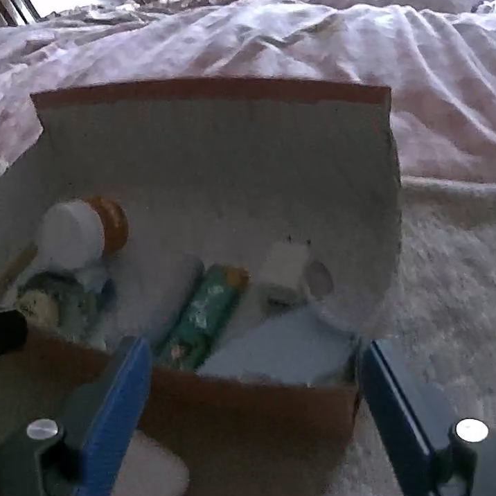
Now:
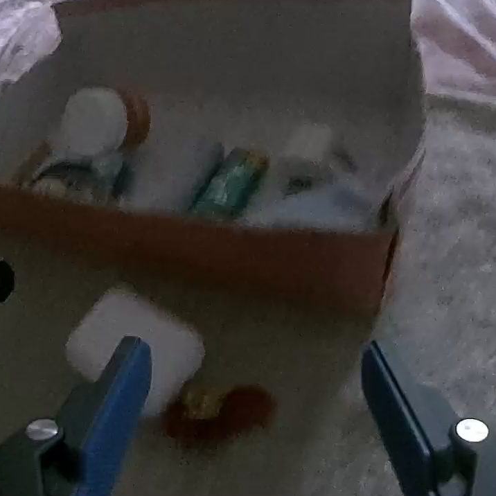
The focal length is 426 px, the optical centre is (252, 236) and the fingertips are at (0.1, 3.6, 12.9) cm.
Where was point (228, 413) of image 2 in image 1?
out of view
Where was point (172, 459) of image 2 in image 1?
out of view
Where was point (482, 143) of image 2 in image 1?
[462, 239]
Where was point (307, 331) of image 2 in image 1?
[283, 456]
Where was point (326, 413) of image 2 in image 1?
out of view
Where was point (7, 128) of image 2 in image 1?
out of view
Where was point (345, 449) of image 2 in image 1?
out of view
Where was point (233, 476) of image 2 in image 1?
out of view
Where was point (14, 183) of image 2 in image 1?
[2, 285]
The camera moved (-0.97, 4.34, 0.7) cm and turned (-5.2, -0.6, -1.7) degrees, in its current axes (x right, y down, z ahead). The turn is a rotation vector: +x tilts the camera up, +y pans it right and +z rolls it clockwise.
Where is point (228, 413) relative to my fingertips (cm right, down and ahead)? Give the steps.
Match in image 1: out of view, so can't triangulate
Estimated depth ≈ 15.0 cm
Right of the camera ≈ -0.9 cm
Down from the camera ≈ 6.6 cm
From the fingertips = (right, down, depth) − fingertips = (-0.9, 6.6, 15.0) − (0.1, 3.6, 12.9) = (-1.0, 3.0, 2.1) cm
Between the fingers? no
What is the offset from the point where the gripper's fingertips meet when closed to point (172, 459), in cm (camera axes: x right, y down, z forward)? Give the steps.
Match in image 1: out of view, so can't triangulate
Estimated depth ≈ 14.8 cm
Right of the camera ≈ -3.1 cm
Down from the camera ≈ 8.7 cm
From the fingertips = (right, down, depth) − fingertips = (-3.1, 8.7, 14.8) − (0.1, 3.6, 12.9) = (-3.2, 5.1, 1.9) cm
Between the fingers? no
